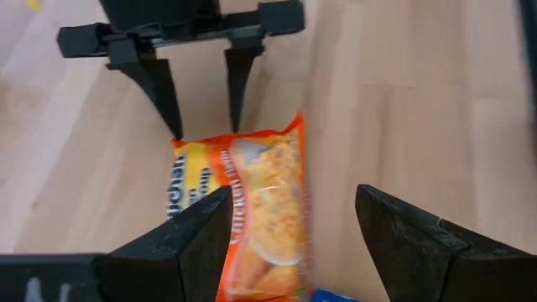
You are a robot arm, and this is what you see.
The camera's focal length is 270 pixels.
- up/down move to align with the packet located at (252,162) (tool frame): 2 cm down.
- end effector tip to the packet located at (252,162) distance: 10 cm.
